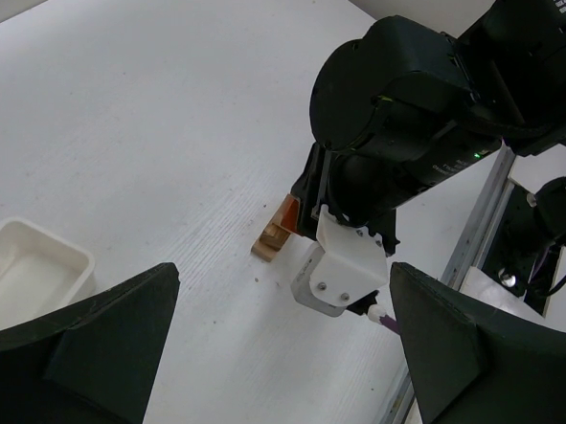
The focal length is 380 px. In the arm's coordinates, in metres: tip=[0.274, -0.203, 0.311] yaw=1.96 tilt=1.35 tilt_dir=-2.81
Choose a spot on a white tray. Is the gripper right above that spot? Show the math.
White tray: pixel (30, 268)
Where the gripper would land: (223, 362)
Gap right in the image ≈ -0.212 m
Gap up in the image ≈ 0.089 m
Image right, in the arm's axes = (cos(yaw), sin(yaw)) = (cos(1.96), sin(1.96)) = (-0.379, 0.925)
Image up, in the arm's axes = (-sin(yaw), cos(yaw)) = (-0.925, -0.379)
Move = gap right × image right + gap up × image up = -0.212 × (-0.379, 0.925) + 0.089 × (-0.925, -0.379) = (-0.002, -0.230) m
New position = tip + move = (0.274, -0.203) + (-0.002, -0.230) = (0.272, -0.433) m
Length of the move = √((-0.002)² + (-0.230)²) = 0.230 m
Lined up (within 0.02 m)? 0.230 ≥ 0.02, so no
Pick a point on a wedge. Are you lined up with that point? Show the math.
Wedge: pixel (289, 213)
Where the gripper would land: (223, 362)
Gap right in the image ≈ 0.051 m
Gap up in the image ≈ 0.138 m
Image right, in the arm's axes = (cos(yaw), sin(yaw)) = (cos(1.96), sin(1.96)) = (-0.379, 0.925)
Image up, in the arm's axes = (-sin(yaw), cos(yaw)) = (-0.925, -0.379)
Move = gap right × image right + gap up × image up = 0.051 × (-0.379, 0.925) + 0.138 × (-0.925, -0.379) = (-0.147, -0.005) m
New position = tip + move = (0.274, -0.203) + (-0.147, -0.005) = (0.127, -0.208) m
Length of the move = √((-0.147)² + (-0.005)²) = 0.147 m
Lined up (within 0.02 m)? 0.147 ≥ 0.02, so no
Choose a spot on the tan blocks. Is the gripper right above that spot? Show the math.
Tan blocks: pixel (269, 244)
Where the gripper would land: (223, 362)
Gap right in the image ≈ 0.043 m
Gap up in the image ≈ 0.135 m
Image right, in the arm's axes = (cos(yaw), sin(yaw)) = (cos(1.96), sin(1.96)) = (-0.379, 0.925)
Image up, in the arm's axes = (-sin(yaw), cos(yaw)) = (-0.925, -0.379)
Move = gap right × image right + gap up × image up = 0.043 × (-0.379, 0.925) + 0.135 × (-0.925, -0.379) = (-0.141, -0.011) m
New position = tip + move = (0.274, -0.203) + (-0.141, -0.011) = (0.133, -0.214) m
Length of the move = √((-0.141)² + (-0.011)²) = 0.141 m
Lined up (within 0.02 m)? 0.141 ≥ 0.02, so no
